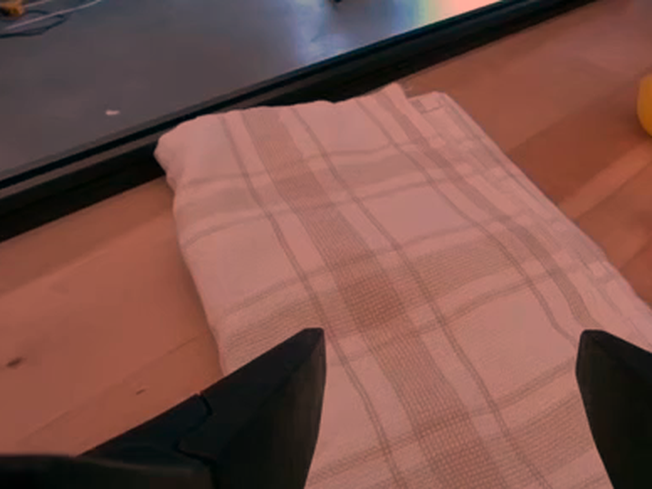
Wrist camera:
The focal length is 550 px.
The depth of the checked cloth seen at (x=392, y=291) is 0.217m.
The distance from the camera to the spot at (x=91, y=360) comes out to 0.218m.
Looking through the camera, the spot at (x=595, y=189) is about 0.290m away.
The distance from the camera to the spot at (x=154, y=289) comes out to 0.244m.
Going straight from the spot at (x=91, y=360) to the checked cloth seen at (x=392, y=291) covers 0.118m.
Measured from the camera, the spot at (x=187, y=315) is 0.233m away.
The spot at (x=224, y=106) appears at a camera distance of 0.315m.
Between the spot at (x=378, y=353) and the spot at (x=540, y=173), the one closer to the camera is the spot at (x=378, y=353).
